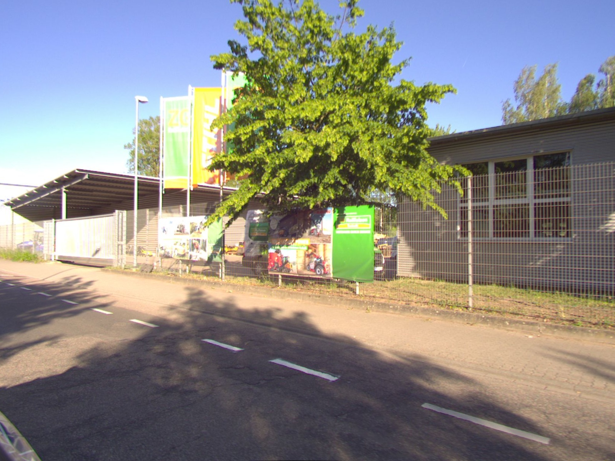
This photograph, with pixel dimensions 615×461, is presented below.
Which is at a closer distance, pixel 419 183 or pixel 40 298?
pixel 419 183

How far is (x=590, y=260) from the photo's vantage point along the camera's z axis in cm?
973

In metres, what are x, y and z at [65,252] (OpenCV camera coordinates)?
(-14.25, 1.29, 22.27)

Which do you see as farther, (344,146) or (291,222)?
(291,222)

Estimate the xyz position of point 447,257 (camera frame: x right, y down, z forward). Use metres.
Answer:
(4.34, 0.81, 12.01)

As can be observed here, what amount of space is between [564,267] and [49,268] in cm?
2382

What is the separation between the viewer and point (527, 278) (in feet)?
34.9

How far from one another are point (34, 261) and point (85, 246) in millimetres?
6704

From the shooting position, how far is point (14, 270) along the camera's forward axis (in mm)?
20905

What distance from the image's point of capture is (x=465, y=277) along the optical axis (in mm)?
11633

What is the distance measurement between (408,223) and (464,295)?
3949 millimetres

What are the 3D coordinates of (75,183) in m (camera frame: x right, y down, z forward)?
(-15.83, -3.11, 25.78)

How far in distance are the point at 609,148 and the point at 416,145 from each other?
534cm

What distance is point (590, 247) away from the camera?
9.73 metres

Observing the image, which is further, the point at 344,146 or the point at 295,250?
the point at 295,250

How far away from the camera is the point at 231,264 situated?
38.9 ft

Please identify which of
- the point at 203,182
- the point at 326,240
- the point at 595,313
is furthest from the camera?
the point at 203,182

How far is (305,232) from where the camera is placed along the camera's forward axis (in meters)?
9.84

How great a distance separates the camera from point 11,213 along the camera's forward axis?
132 ft

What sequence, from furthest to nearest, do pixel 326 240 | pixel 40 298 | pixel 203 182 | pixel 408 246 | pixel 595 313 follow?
pixel 203 182 > pixel 408 246 > pixel 40 298 > pixel 326 240 > pixel 595 313

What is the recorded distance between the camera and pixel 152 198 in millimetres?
33224

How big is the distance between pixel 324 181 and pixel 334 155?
40.8 inches

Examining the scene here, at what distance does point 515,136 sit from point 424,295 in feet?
17.3
